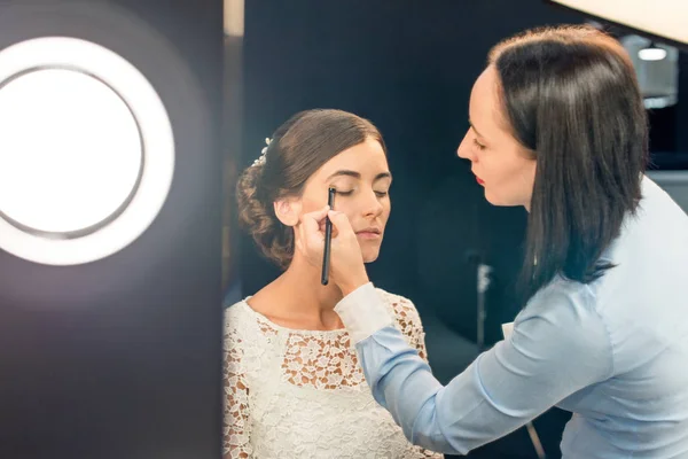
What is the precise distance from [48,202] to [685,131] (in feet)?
3.57

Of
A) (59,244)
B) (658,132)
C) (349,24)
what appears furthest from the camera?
(658,132)

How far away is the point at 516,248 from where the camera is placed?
3.70ft

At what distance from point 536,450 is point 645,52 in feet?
2.38

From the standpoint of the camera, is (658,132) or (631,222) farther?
(658,132)

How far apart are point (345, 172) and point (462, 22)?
1.06 feet

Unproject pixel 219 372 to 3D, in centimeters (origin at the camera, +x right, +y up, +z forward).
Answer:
(-18, -20, 95)

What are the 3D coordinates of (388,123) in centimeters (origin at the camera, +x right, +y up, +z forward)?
(7, 16, 104)

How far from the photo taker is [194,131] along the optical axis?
0.90 metres

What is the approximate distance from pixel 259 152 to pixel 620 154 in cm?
50

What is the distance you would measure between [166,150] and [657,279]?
67cm

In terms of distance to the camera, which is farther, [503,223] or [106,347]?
[503,223]

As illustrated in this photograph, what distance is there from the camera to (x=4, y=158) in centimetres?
85

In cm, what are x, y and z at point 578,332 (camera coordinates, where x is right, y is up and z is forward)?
(30, -13, 85)

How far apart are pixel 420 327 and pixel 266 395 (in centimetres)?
27

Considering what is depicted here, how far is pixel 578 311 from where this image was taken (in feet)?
2.81

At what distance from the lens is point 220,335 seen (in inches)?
37.1

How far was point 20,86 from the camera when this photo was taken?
32.8 inches

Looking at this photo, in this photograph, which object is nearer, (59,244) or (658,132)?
(59,244)

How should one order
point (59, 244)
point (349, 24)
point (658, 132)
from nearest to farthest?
point (59, 244), point (349, 24), point (658, 132)

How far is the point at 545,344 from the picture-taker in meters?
0.86

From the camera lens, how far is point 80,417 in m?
0.92

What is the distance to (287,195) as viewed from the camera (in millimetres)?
997
